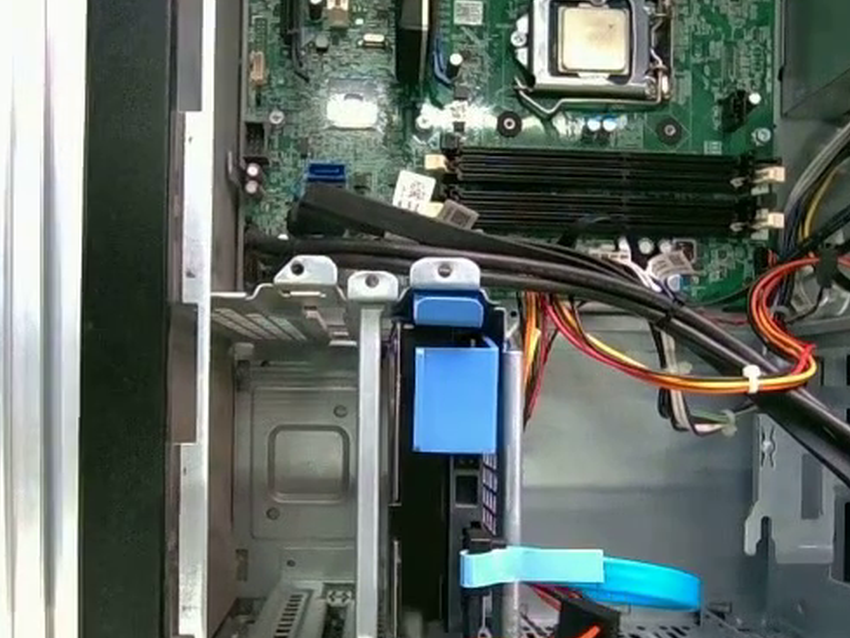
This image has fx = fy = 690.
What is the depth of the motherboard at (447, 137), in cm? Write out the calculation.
Actual size ≈ 24.2 cm
Endpoints: (245, 137), (774, 137)
Size in pixels = 774 − 245 = 529 px
Distance = focal length × actual size ÷ size in pixels = 690 × 24.2 ÷ 529 = 31.6 cm
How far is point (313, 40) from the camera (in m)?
0.308
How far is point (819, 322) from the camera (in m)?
0.275
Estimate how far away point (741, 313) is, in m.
0.321
